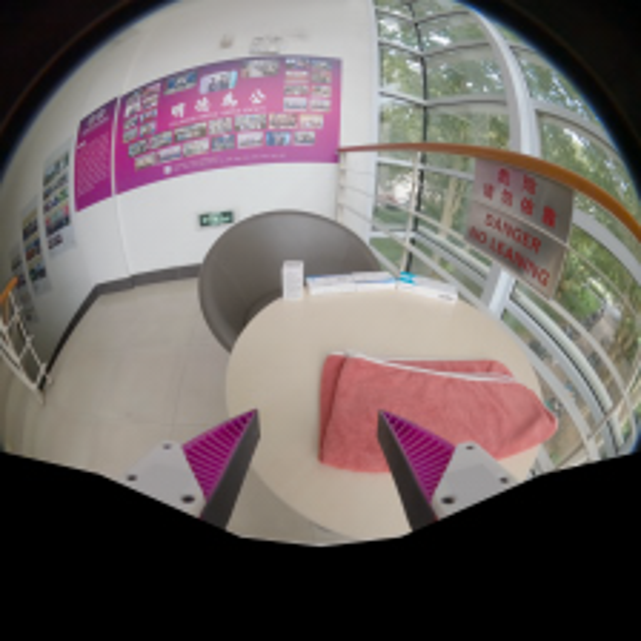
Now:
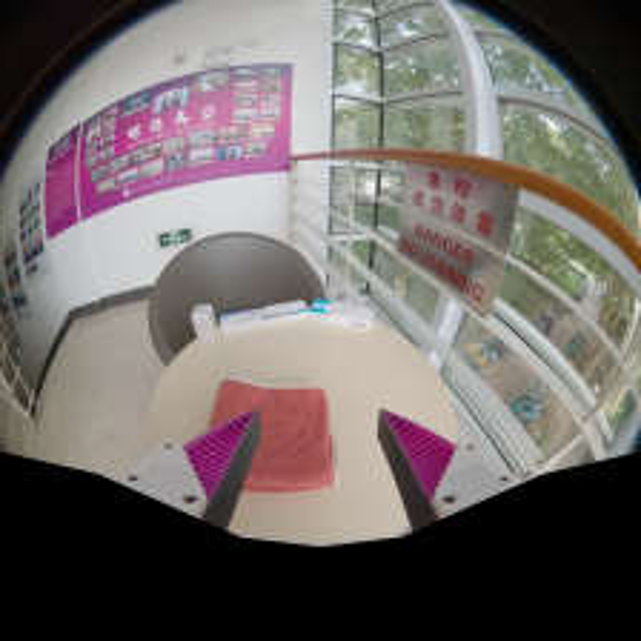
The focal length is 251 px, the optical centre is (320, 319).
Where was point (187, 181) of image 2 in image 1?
[233, 163]
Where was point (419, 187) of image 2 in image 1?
[489, 181]
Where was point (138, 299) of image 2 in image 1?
[171, 278]
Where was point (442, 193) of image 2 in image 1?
[511, 188]
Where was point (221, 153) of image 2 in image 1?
[270, 138]
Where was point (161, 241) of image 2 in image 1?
[201, 221]
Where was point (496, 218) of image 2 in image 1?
[558, 213]
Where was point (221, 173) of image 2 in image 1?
[269, 158]
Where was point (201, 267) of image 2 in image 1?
[259, 241]
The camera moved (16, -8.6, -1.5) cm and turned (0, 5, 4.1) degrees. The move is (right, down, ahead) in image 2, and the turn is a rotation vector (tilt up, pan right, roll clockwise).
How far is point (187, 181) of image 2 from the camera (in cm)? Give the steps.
In image 1: (233, 163)
Lens distortion: too large to triangulate
Depth by eye: about 170.4 cm
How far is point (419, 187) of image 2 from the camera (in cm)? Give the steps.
In image 1: (489, 181)
Lens distortion: too large to triangulate
Depth by eye: about 60.1 cm
